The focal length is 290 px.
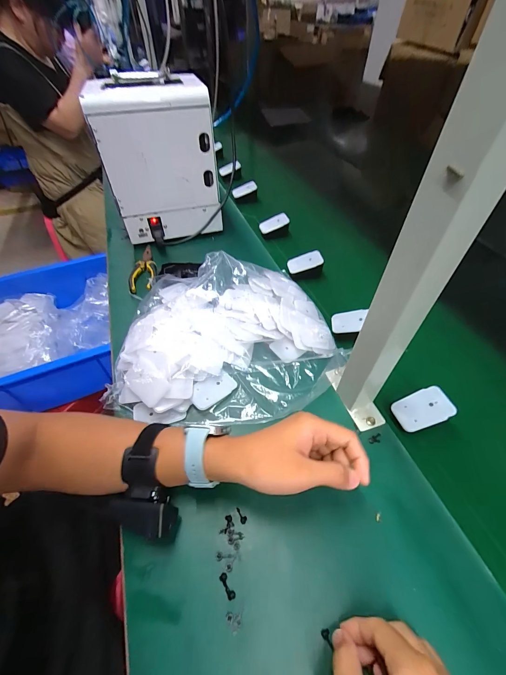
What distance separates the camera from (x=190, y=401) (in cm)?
40.7

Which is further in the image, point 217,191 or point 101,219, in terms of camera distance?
point 101,219

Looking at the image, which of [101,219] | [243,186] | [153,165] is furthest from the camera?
[101,219]

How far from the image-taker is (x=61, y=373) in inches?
24.98

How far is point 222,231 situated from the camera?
70.2cm

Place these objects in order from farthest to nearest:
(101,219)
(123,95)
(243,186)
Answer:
(101,219) > (243,186) > (123,95)

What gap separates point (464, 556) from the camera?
0.297 m

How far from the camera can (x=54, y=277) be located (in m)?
0.849

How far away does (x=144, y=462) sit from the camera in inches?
11.68

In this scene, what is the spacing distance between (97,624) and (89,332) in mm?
584

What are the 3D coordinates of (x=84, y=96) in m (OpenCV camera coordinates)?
(-0.269, -0.387, 0.471)

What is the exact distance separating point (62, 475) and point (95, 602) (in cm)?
22.5

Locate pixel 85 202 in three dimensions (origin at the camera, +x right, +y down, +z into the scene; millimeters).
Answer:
(-689, -555, 1212)

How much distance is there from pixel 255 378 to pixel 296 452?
6.17 inches

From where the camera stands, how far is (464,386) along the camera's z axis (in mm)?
647

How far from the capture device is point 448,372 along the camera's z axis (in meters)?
0.663

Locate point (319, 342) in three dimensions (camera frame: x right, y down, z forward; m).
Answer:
(0.103, 0.008, 0.459)

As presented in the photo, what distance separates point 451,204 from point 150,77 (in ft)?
2.020

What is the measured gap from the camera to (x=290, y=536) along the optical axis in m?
0.318

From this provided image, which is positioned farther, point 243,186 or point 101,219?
point 101,219

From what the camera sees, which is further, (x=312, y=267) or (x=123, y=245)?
(x=123, y=245)

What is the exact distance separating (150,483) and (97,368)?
440mm

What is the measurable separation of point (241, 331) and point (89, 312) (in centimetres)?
48.9
